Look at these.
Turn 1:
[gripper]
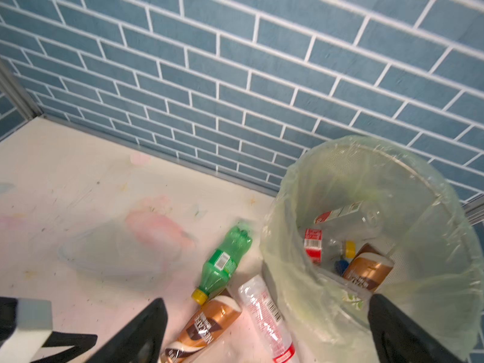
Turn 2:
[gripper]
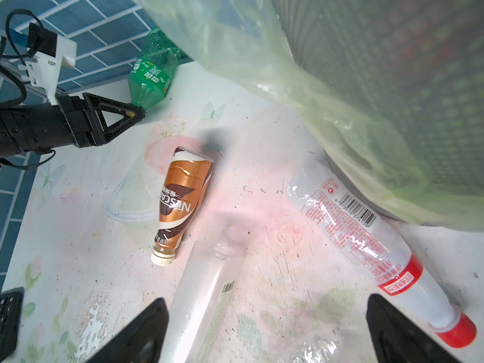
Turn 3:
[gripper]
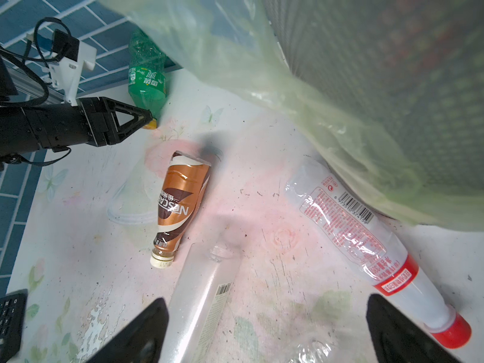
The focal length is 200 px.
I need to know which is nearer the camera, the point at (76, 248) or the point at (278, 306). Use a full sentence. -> Of the point at (76, 248) and the point at (278, 306), the camera is closer to the point at (278, 306).
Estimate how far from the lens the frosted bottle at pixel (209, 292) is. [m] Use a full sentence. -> The distance from the camera to the frosted bottle at pixel (209, 292) is 0.252m.
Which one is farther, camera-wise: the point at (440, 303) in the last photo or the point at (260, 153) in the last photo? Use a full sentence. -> Of the two, the point at (440, 303) in the last photo and the point at (260, 153) in the last photo, the farther is the point at (260, 153) in the last photo.
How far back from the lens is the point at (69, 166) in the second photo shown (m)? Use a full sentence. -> The z-distance from the camera to the point at (69, 166) in the second photo shown is 0.534m.
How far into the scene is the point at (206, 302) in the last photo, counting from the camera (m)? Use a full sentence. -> Along the camera's viewing axis, the point at (206, 302) in the last photo is 0.252m out.
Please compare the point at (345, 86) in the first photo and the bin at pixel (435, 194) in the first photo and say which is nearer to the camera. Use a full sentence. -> The nearer to the camera, of the point at (345, 86) in the first photo and the bin at pixel (435, 194) in the first photo, is the bin at pixel (435, 194) in the first photo.
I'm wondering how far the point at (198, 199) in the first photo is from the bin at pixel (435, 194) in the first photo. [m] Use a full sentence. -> In the real scene, the bin at pixel (435, 194) in the first photo and the point at (198, 199) in the first photo are separated by 0.502m, point to point.
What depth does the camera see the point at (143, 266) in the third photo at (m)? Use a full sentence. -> Along the camera's viewing axis, the point at (143, 266) in the third photo is 0.370m out.
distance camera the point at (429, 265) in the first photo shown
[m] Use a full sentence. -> The point at (429, 265) in the first photo shown appears at a camera distance of 0.275m.
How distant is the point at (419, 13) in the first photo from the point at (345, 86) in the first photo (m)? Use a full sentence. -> From the point at (345, 86) in the first photo to the point at (419, 13) in the first photo it is 0.121m.
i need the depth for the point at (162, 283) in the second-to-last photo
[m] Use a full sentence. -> The distance between the lens and the point at (162, 283) in the second-to-last photo is 0.338m.
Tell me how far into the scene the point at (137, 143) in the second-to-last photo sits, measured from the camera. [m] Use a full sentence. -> Judging by eye, the point at (137, 143) in the second-to-last photo is 0.447m from the camera.
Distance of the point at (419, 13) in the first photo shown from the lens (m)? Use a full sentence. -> The point at (419, 13) in the first photo shown sits 0.255m from the camera.
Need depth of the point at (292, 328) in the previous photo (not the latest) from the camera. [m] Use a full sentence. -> Judging by eye, the point at (292, 328) in the previous photo (not the latest) is 0.237m from the camera.
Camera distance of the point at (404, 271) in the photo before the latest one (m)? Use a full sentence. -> The range from the camera to the point at (404, 271) in the photo before the latest one is 0.166m.
